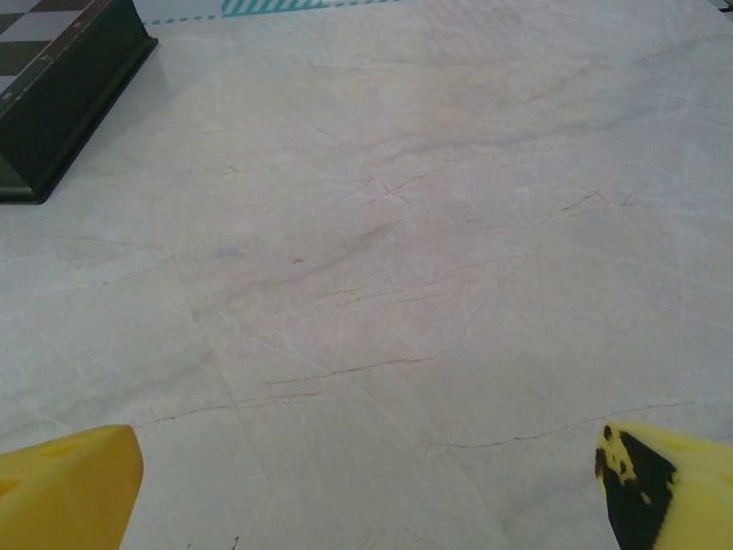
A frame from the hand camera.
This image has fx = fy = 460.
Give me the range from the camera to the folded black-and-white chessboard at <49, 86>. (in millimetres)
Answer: 249
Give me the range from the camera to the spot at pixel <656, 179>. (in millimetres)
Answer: 222
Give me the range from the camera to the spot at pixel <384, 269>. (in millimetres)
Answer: 200
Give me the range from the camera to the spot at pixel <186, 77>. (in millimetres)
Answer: 314
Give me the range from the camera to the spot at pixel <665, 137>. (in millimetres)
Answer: 240
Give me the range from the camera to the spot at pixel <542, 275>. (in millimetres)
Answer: 192
